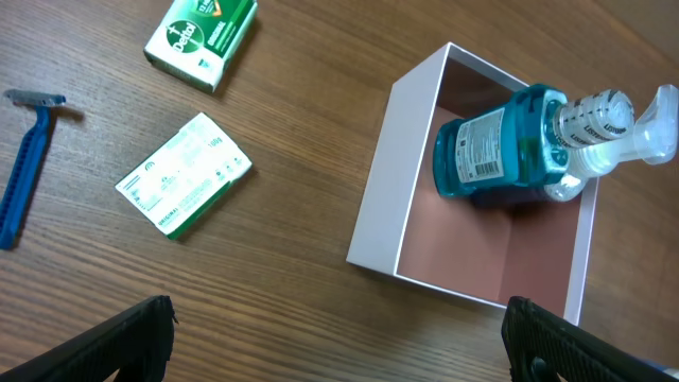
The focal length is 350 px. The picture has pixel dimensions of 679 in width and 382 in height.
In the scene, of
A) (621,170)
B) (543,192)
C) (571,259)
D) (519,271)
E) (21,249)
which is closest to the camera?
(21,249)

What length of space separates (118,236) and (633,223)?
2.024 feet

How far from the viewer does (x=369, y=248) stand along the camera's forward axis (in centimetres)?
28.4

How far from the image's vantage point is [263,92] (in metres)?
0.312

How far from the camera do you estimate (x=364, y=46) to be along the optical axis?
352 millimetres

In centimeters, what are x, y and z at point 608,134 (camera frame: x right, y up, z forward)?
(16.4, 3.5, 20.8)

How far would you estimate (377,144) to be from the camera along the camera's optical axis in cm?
34.6

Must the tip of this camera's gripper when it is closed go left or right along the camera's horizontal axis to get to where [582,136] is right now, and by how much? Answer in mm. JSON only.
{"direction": "right", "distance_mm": 157}

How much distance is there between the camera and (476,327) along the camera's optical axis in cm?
36.9

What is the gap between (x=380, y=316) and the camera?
1.087 feet

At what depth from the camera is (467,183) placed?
12.54 inches

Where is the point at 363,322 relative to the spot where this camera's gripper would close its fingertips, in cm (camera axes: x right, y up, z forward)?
(2.3, -9.0, 23.0)

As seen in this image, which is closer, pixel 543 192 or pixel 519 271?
pixel 543 192

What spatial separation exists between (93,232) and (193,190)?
82mm

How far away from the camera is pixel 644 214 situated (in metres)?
0.482

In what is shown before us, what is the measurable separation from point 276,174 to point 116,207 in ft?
0.419

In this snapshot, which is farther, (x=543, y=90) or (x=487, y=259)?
(x=487, y=259)

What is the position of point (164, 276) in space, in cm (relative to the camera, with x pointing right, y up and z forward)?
(-13.9, -6.7, 27.2)

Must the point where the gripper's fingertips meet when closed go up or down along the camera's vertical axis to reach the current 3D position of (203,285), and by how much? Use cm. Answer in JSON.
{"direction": "down", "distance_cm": 4.3}

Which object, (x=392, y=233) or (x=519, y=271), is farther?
(x=519, y=271)

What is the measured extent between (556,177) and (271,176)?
227 mm

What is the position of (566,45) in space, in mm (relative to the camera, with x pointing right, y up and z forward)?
(304, 197, 459)

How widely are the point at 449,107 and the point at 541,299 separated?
0.214 metres

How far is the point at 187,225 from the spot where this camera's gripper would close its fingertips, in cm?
20.2

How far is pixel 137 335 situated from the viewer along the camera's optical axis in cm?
7.9

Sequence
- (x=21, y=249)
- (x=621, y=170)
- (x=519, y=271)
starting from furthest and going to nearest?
(x=621, y=170), (x=519, y=271), (x=21, y=249)

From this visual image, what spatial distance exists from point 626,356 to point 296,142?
0.282 meters
